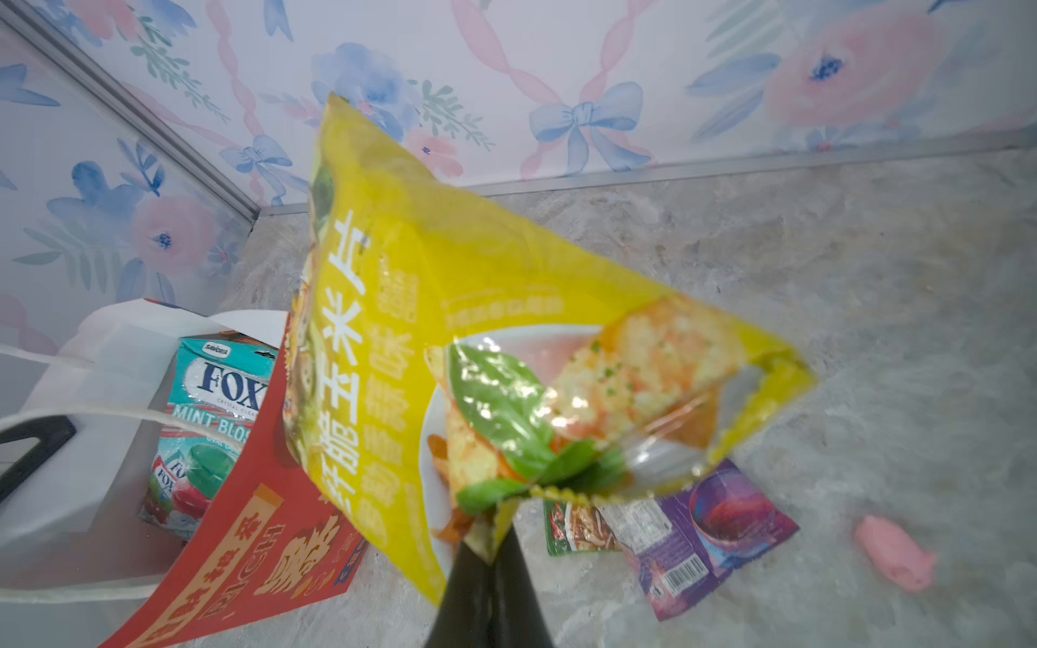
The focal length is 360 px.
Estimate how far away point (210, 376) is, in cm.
27.6
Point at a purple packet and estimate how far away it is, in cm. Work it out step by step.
Location: (693, 534)
Opposite edges: (631, 565), (762, 494)
Span in pixels = √((762 - 631)² + (565 - 494)²) = 149 px
Actual span ≈ 12.5 cm
Depth = focal length · actual span / span in pixels = 360 · 12.5 / 149 = 30.2 cm
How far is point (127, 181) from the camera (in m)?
0.594
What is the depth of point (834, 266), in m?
0.385
